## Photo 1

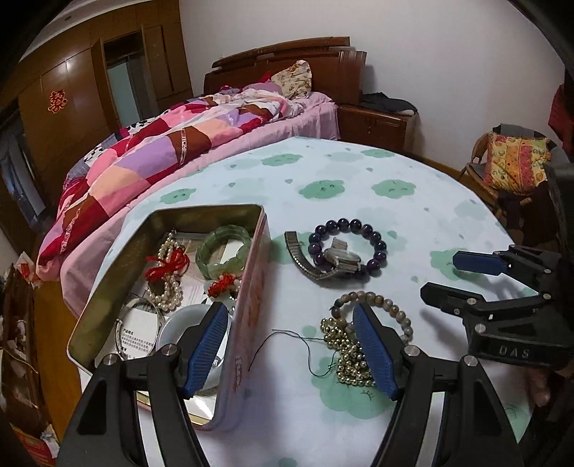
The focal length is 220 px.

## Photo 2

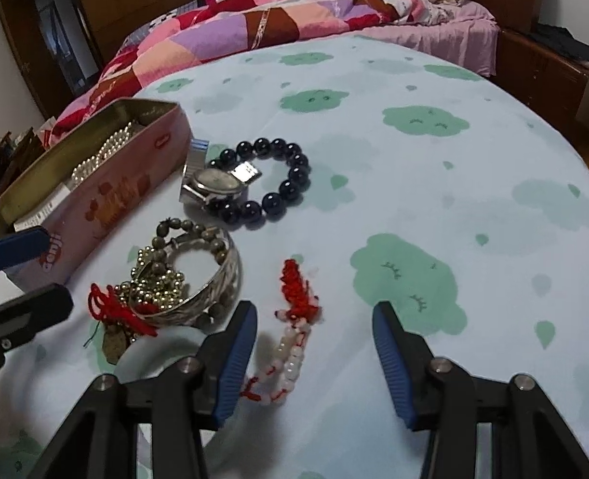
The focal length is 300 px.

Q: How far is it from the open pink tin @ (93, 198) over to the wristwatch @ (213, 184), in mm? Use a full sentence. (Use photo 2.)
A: As the crow flies, the open pink tin @ (93, 198) to the wristwatch @ (213, 184) is 96 mm.
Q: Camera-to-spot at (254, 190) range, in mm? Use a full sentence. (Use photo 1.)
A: The image puts the spot at (254, 190) at a depth of 316 mm.
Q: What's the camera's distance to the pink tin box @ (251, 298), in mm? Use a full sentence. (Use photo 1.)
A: The image puts the pink tin box @ (251, 298) at a depth of 161 mm.
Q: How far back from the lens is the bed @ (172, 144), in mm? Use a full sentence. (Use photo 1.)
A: The bed @ (172, 144) lies at roughly 773 mm from the camera.
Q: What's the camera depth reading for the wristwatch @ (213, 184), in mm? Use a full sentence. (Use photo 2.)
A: From the look of it, the wristwatch @ (213, 184) is 180 mm from the camera.
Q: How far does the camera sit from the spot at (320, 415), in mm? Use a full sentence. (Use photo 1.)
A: Looking through the camera, the spot at (320, 415) is about 117 mm away.
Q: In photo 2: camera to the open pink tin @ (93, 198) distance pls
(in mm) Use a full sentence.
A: The z-distance from the camera to the open pink tin @ (93, 198) is 178 mm.
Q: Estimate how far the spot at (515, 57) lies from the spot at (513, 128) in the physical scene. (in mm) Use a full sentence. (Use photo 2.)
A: The actual distance between the spot at (513, 128) and the spot at (515, 57) is close to 1357 mm.
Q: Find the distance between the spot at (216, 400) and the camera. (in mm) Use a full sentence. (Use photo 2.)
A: The camera is separated from the spot at (216, 400) by 69 mm.
